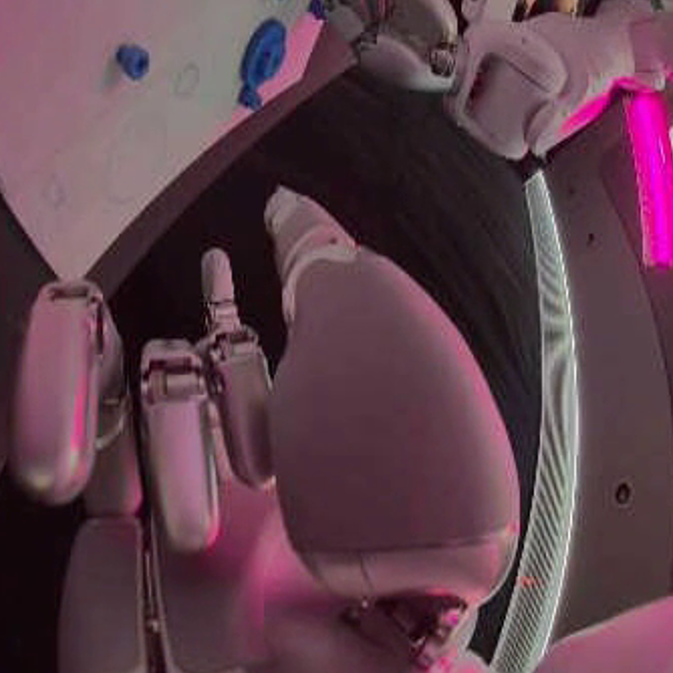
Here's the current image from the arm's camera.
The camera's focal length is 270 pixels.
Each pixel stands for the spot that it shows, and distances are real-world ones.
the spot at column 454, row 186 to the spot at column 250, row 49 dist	129.8 centimetres
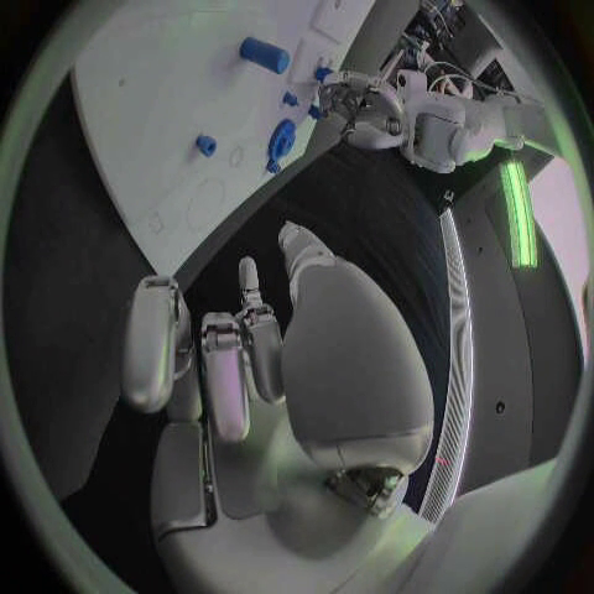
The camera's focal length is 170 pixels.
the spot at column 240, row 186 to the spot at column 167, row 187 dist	14.2 centimetres
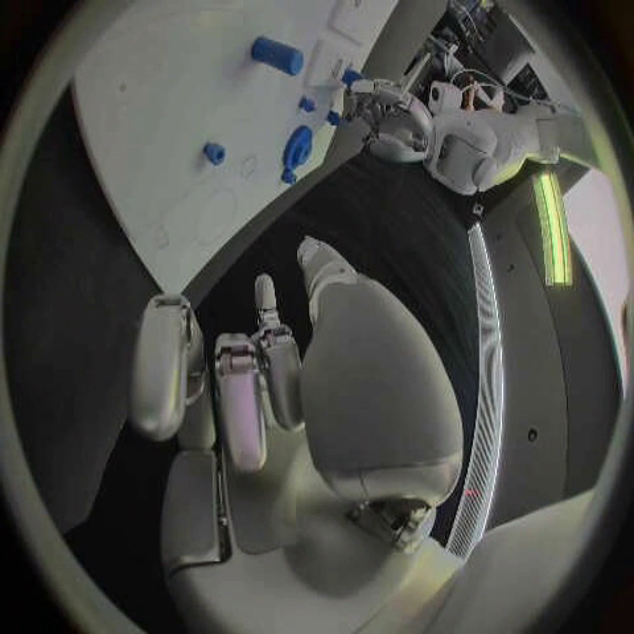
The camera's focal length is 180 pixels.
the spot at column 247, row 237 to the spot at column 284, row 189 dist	10.0 centimetres
